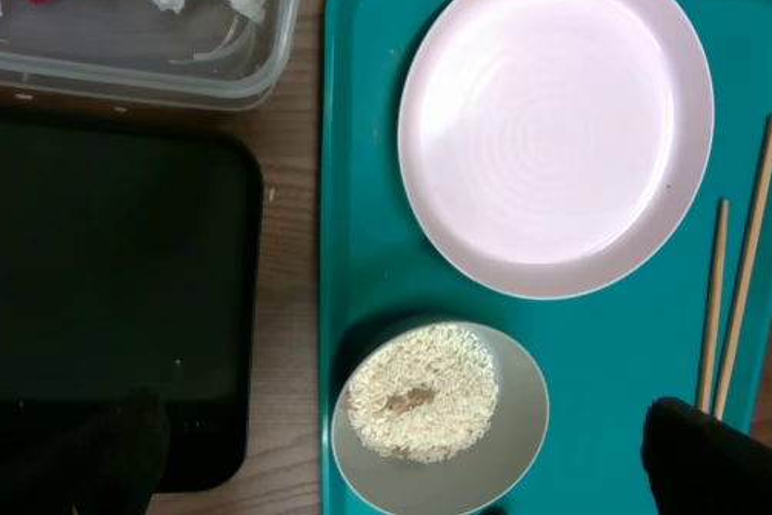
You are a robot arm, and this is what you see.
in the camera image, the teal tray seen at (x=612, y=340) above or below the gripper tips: above
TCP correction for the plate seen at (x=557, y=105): 8.6 centimetres right; 1.6 centimetres up
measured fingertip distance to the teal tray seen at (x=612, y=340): 27.7 centimetres
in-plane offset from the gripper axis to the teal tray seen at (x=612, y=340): 13.7 centimetres right; 13.4 centimetres down
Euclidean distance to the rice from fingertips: 20.8 centimetres
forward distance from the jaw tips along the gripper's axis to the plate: 21.8 centimetres
